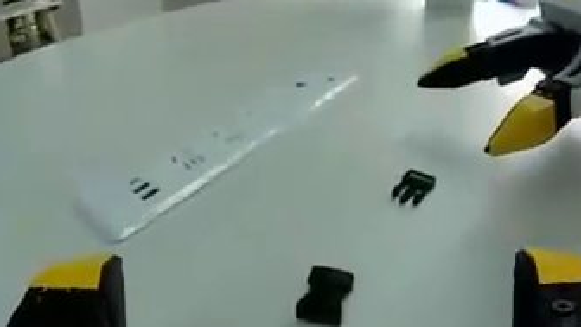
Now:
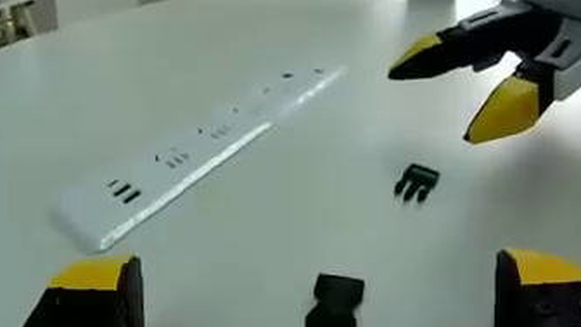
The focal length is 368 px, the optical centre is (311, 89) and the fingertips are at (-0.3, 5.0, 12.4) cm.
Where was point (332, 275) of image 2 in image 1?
[325, 267]
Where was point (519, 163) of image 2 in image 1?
[530, 172]
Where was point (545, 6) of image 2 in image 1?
[566, 26]
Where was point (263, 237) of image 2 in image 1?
[267, 233]
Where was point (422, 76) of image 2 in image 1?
[446, 86]
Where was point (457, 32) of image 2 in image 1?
[484, 47]
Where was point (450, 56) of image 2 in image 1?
[475, 69]
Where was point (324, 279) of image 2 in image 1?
[317, 271]
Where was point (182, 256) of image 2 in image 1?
[190, 251]
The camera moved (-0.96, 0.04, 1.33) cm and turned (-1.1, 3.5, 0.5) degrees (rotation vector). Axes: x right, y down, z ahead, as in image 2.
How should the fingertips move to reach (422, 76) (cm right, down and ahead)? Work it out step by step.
Same point in image 1: (446, 86)
Lens distortion: small
Corrected for the turn = (446, 86) rotated by (1.1, -3.5, -0.5) degrees = (421, 78)
Parallax in y = 78 - 76 = 2 px, too small to triangulate
Estimated depth ~ 25.6 cm
Right of the camera ~ 8.0 cm
Down from the camera ~ -0.9 cm
Offset = (right, down, depth) - fingertips = (8.0, -0.9, 25.6) - (-0.3, 5.0, 12.4) = (8.3, -5.9, 13.2) cm
Between the fingers? no
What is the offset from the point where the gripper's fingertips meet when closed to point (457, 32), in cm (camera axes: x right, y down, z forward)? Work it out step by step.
Same point in image 1: (484, 47)
Lens distortion: too large to triangulate
Estimated depth ~ 25.6 cm
Right of the camera ~ 10.8 cm
Down from the camera ~ -4.3 cm
Offset = (right, down, depth) - fingertips = (10.8, -4.3, 25.6) - (-0.3, 5.0, 12.4) = (11.1, -9.3, 13.2) cm
Between the fingers? no
